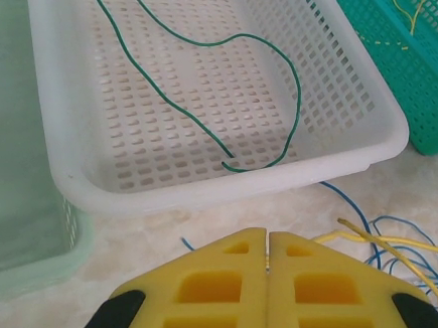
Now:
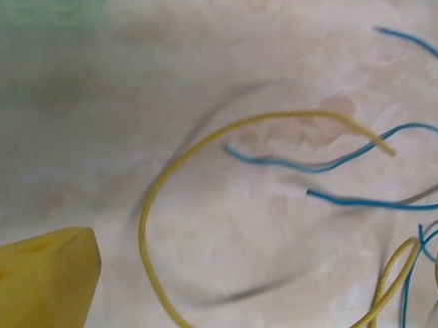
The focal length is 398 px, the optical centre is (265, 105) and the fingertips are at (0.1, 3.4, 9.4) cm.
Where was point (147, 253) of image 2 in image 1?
out of view
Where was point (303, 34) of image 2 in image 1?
[221, 226]
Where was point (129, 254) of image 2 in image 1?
out of view
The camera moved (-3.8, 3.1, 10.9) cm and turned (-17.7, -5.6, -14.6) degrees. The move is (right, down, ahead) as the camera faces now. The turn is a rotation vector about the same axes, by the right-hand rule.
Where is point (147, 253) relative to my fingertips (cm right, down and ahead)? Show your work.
Match in image 1: out of view, so can't triangulate
Estimated depth ≈ 17.6 cm
Right of the camera = (x − centre x) × depth ÷ focal length = (147 − 265) × 17.6 ÷ 398 = -5.2 cm
Down from the camera = (y − centre y) × depth ÷ focal length = (253 − 105) × 17.6 ÷ 398 = 6.5 cm
From the fingertips = (right, down, depth) − fingertips = (-5.2, 6.5, 17.6) − (0.1, 3.4, 9.4) = (-5.3, 3.1, 8.2) cm
Between the fingers? no
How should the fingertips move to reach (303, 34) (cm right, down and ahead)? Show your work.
Match in image 1: (221, 226)
Lens distortion: small
Corrected for the turn = (221, 226) rotated by (17.7, 5.6, 14.6) degrees = (249, 91)
Parallax in y = 91 − 34 = 57 px
Pixels from centre = 91 − 105 = -14 px
Depth = (focal length × move down − pixels from centre × move ahead) ÷ parallax = (398 × 3.1 − (-14) × 10.9) ÷ 57 = (1233.8 − (-152.6)) ÷ 57 = 1386.4 ÷ 57 = 24.3 cm
Right of the camera = (x − centre x) × depth ÷ focal length = (303 − 265) × 24.3 ÷ 398 = 2.3 cm
Down from the camera = (y − centre y) × depth ÷ focal length = (34 − 105) × 24.3 ÷ 398 = -4.3 cm
From the fingertips = (right, down, depth) − fingertips = (2.3, -4.3, 24.3) − (0.1, 3.4, 9.4) = (2.2, -7.7, 14.9) cm
Between the fingers? no
